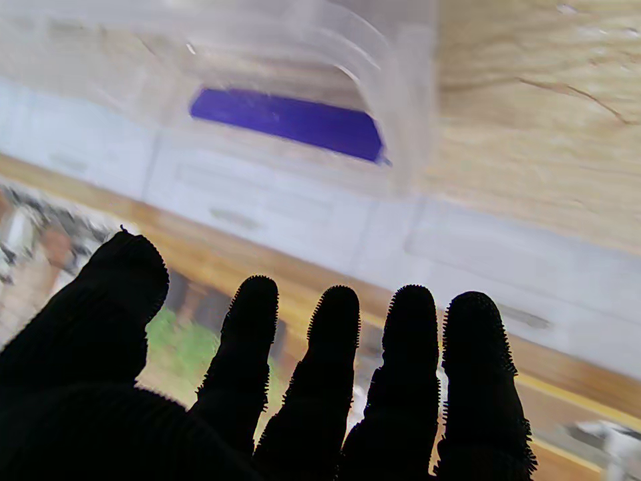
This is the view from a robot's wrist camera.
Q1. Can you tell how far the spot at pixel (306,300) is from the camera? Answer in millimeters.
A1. 444 mm

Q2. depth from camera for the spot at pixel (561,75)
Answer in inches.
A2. 6.9 in

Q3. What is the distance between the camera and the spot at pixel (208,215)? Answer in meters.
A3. 0.514 m

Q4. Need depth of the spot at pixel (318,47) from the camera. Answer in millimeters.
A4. 221 mm

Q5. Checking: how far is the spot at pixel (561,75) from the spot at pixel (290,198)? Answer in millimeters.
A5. 341 mm

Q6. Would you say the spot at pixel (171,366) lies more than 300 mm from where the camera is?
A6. yes

